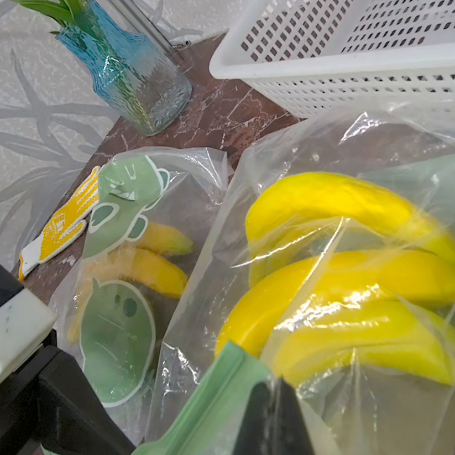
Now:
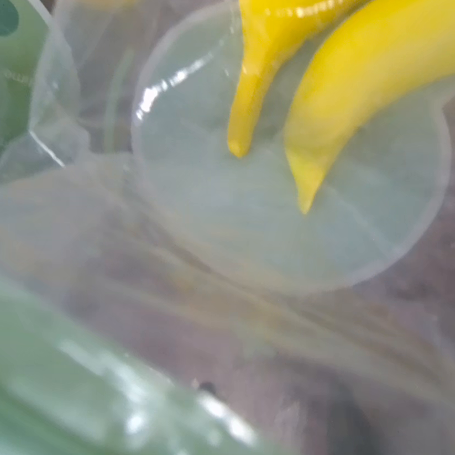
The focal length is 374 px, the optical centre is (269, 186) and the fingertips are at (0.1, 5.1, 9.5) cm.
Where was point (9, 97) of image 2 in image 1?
[127, 345]
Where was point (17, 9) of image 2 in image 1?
[137, 305]
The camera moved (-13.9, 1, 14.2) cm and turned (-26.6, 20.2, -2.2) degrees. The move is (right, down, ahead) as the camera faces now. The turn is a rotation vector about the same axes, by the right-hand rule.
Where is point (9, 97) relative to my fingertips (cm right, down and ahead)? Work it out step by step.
In image 1: (127, 345)
Lens distortion: small, but non-square pixels can throw off triangulation
Estimated depth ≈ 15.7 cm
Right of the camera ≈ -10.9 cm
Down from the camera ≈ -3.5 cm
From the fingertips = (right, down, depth) - fingertips = (-10.9, -3.5, 15.7) - (0.1, 5.1, 9.5) = (-11.0, -8.6, 6.2) cm
Between the fingers? no
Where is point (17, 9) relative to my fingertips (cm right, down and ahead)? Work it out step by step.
In image 1: (137, 305)
Lens distortion: small, but non-square pixels can throw off triangulation
Estimated depth ≈ 15.2 cm
Right of the camera ≈ -10.3 cm
Down from the camera ≈ -6.7 cm
From the fingertips = (right, down, depth) - fingertips = (-10.3, -6.7, 15.2) - (0.1, 5.1, 9.5) = (-10.4, -11.8, 5.7) cm
Between the fingers? no
